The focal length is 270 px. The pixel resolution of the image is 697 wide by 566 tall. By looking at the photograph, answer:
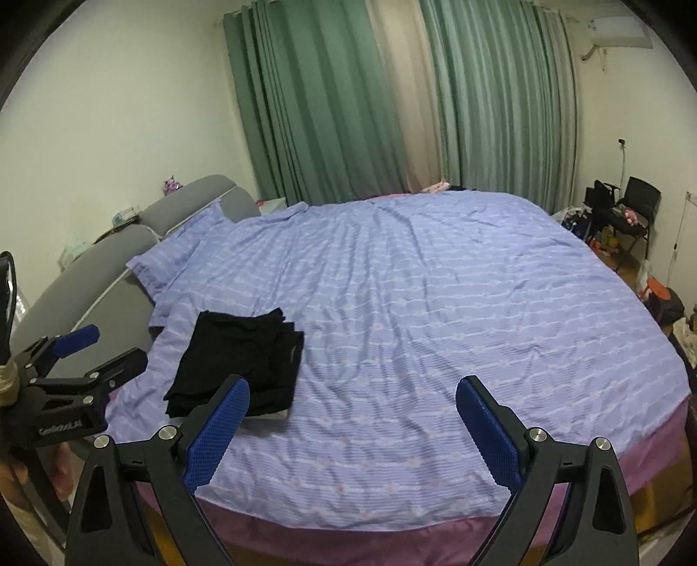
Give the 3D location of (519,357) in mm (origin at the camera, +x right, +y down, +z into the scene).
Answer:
(391, 134, 533)

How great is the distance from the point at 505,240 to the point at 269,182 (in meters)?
2.164

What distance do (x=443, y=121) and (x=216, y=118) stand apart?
196.0 centimetres

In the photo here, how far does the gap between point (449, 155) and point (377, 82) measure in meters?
0.913

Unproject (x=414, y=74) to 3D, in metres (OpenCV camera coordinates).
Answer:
(0.527, -1.898, 1.630)

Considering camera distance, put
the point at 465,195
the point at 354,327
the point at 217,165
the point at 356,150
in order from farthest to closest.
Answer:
the point at 356,150, the point at 217,165, the point at 465,195, the point at 354,327

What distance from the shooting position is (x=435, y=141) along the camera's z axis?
1.991 meters

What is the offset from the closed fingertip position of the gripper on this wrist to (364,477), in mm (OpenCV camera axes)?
(21, 283, 280)

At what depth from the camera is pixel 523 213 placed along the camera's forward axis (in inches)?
47.73

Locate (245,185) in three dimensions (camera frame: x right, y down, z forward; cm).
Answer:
(-103.6, -111.6, 232.0)

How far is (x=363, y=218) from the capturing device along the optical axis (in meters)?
1.337

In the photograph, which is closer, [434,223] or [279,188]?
[434,223]

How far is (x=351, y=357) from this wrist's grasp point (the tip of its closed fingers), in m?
0.527

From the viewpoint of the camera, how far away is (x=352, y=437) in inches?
18.98

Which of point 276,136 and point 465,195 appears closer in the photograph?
point 465,195

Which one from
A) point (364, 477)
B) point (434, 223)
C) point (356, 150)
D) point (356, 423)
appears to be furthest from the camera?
point (356, 150)

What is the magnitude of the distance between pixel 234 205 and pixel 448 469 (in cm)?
171.2

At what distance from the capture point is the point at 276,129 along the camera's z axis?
1972 millimetres

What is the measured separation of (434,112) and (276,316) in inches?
87.00

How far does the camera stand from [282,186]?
2.340m

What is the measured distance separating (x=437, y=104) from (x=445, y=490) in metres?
2.499

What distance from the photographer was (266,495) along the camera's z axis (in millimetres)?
389

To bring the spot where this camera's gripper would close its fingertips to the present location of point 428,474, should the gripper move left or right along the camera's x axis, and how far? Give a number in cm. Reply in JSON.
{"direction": "right", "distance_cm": 13.3}

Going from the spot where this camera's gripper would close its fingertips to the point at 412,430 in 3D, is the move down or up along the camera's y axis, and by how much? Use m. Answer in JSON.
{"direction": "down", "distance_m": 0.216}

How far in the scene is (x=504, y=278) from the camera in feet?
2.533

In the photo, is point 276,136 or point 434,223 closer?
point 434,223

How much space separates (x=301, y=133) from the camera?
2030 mm
